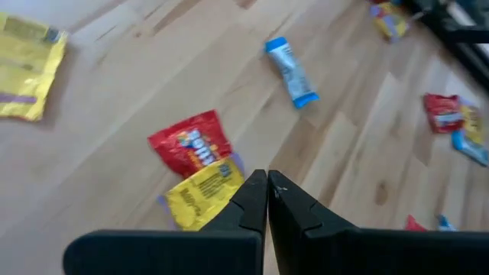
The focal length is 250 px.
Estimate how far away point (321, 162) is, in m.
0.30
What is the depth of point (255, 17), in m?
0.32
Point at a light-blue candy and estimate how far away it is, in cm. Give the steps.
Pixel: (290, 72)
Edges: (273, 39), (308, 103)
Size in pixels = sqrt((308 - 273)^2 + (103 - 39)^2) = 73 px
Physical size ≈ 9.1 cm
Distance from the camera = focal length * physical size / size in pixels = 250 * 9.1 / 73 = 31.2 cm
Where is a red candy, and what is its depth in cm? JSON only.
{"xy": [191, 141], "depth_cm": 22.8}
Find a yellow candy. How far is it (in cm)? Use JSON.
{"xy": [199, 196], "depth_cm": 21.2}
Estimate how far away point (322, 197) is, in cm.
28.4
